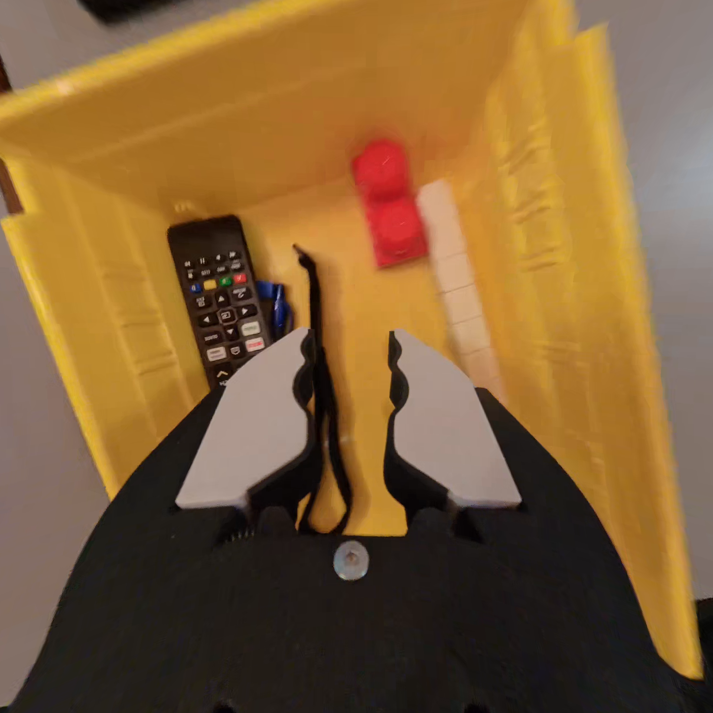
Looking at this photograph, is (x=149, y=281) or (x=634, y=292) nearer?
(x=634, y=292)

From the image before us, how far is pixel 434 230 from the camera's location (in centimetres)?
17.8

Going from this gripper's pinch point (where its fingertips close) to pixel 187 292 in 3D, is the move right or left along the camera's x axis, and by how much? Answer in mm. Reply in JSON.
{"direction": "left", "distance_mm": 101}

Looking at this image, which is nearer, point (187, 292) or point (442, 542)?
point (442, 542)

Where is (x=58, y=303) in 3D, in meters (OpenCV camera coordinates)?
(-0.116, -0.021, 0.116)

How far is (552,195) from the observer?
0.121 meters

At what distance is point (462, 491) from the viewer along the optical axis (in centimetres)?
6.4

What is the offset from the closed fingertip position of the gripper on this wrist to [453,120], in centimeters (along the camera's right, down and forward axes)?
(5.4, -11.8, 1.7)

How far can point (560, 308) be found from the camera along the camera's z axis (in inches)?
5.26

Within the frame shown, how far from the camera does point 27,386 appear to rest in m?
0.226

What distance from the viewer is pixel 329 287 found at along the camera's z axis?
20.3 centimetres

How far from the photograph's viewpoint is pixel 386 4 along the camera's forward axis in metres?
0.101

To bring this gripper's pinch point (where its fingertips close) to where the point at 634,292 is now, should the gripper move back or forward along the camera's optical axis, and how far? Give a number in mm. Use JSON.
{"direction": "back", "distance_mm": 42}

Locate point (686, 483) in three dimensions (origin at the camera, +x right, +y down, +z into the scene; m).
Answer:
(0.237, 0.092, 0.215)

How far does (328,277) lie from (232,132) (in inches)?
3.54

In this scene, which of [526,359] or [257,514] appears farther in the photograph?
[526,359]

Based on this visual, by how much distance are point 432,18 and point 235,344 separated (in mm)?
170

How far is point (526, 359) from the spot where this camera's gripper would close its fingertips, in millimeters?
102

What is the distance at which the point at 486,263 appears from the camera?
18.4 centimetres

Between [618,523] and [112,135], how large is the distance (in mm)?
276

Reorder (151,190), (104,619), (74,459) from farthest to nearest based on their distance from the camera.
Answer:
(74,459) > (151,190) > (104,619)

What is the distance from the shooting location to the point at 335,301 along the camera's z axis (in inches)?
8.03

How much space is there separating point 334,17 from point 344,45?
10mm

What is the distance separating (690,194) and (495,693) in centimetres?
28.5

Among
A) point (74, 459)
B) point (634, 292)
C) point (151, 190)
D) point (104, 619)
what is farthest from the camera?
point (74, 459)

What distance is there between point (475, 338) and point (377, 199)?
0.102 metres

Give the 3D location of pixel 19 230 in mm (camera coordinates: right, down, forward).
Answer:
(-124, -47, 111)
